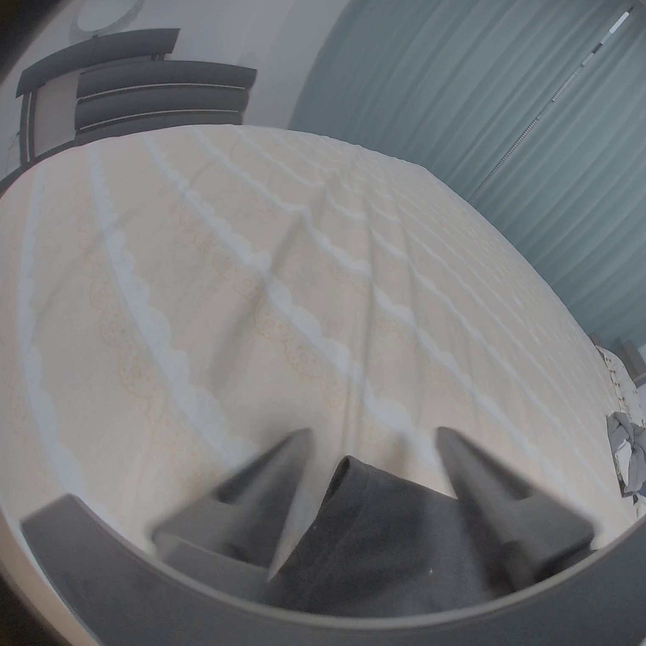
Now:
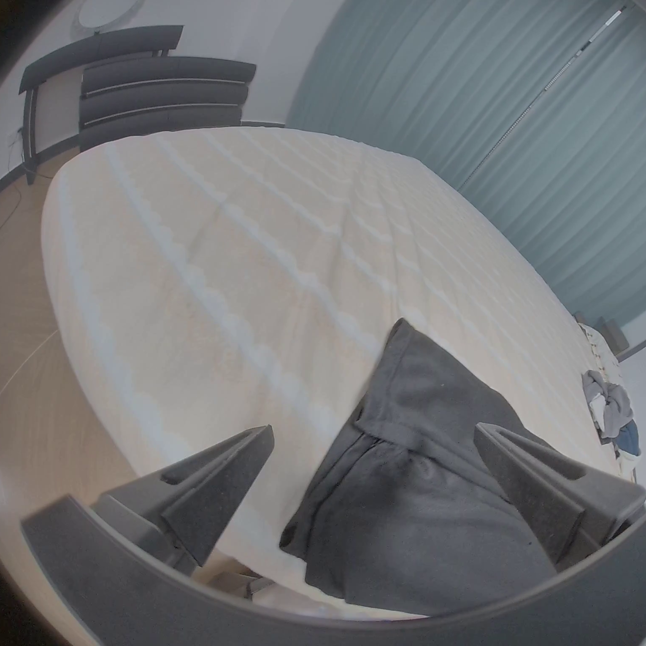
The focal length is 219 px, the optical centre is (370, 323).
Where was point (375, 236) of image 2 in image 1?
[342, 264]
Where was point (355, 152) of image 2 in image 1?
[345, 153]
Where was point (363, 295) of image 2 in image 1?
[287, 394]
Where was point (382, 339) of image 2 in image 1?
[313, 488]
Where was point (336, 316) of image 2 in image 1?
[219, 451]
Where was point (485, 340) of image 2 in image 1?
[507, 423]
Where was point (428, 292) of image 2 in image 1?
[425, 359]
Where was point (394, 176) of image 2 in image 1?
[393, 181]
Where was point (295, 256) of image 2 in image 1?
[170, 320]
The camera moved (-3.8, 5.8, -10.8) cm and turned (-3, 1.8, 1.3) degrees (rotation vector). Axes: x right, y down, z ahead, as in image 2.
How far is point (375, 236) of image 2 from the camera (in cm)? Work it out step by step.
Match in image 1: (342, 264)
Lens distortion: small
Corrected for the turn = (342, 264) rotated by (3, -1.8, -1.3) degrees = (333, 252)
Shift in x = 333 - 375 = -42 px
Pixels from centre = 333 - 370 = -37 px
Depth = (focal length × move right - pixels from centre × move ahead) / shift = (219 × (-3.8) - (-37) × (-10.8)) / (-42) = (-832.2 - 399.6) / (-42) = -1231.8 / (-42) = 29.3 cm
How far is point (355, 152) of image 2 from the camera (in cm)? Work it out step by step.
Match in image 1: (345, 153)
Lens distortion: too large to triangulate
Estimated depth ≈ 52.1 cm
